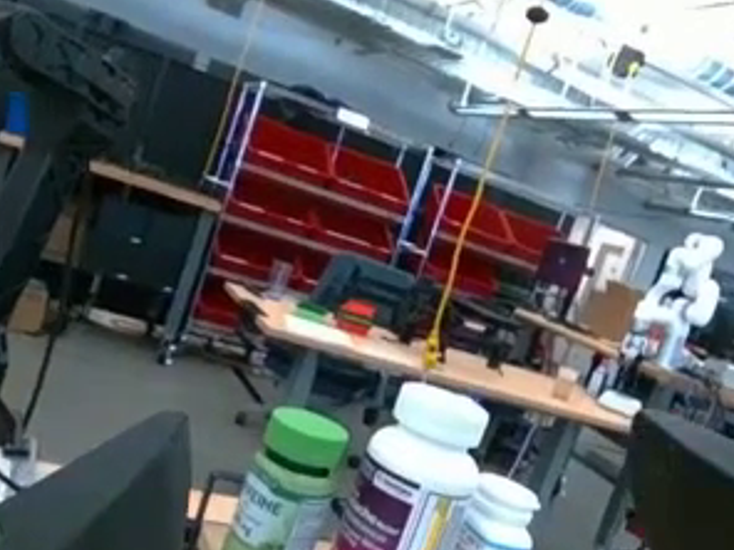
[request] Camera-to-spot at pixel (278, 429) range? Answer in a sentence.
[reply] The estimated depth of the spot at pixel (278, 429) from the camera is 0.42 m.
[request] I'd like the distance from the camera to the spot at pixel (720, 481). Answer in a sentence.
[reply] In this image, the depth of the spot at pixel (720, 481) is roughly 0.09 m.
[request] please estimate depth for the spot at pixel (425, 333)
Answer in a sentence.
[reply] The camera is separated from the spot at pixel (425, 333) by 3.11 m.
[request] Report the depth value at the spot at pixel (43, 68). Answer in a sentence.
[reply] The spot at pixel (43, 68) is at a depth of 0.59 m.
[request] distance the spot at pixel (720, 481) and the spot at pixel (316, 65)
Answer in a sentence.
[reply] As the crow flies, the spot at pixel (720, 481) to the spot at pixel (316, 65) is 5.06 m.
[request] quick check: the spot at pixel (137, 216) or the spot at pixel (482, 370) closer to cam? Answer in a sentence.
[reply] Between the spot at pixel (137, 216) and the spot at pixel (482, 370), the one more in the foreground is the spot at pixel (482, 370).
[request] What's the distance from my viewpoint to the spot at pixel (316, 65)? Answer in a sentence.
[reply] The camera sees the spot at pixel (316, 65) at a depth of 4.96 m.
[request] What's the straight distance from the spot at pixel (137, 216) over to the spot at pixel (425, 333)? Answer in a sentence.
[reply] Measured in 3D, the distance from the spot at pixel (137, 216) to the spot at pixel (425, 333) is 1.76 m.
